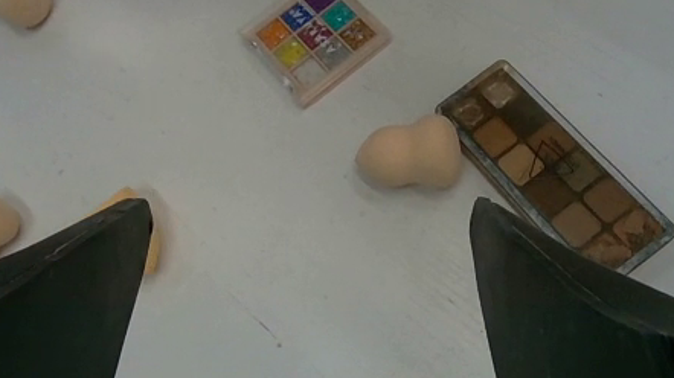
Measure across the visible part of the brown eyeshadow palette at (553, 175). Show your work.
True span ≈ 12.7 cm
Endpoints: (464, 87), (641, 262)
Span in pixels = √((641 - 464)² + (262 - 87)²) = 249 px
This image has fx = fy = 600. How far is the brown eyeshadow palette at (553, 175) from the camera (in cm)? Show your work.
Distance from the camera = focal length × true span / span in pixels = 600 × 12.7 / 249 = 30.6 cm
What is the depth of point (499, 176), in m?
0.318
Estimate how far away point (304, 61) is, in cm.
37.3
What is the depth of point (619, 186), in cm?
30.5
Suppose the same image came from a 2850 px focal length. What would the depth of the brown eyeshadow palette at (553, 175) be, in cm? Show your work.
Distance from the camera = focal length × true span / span in pixels = 2850 × 12.7 / 249 = 145.4 cm
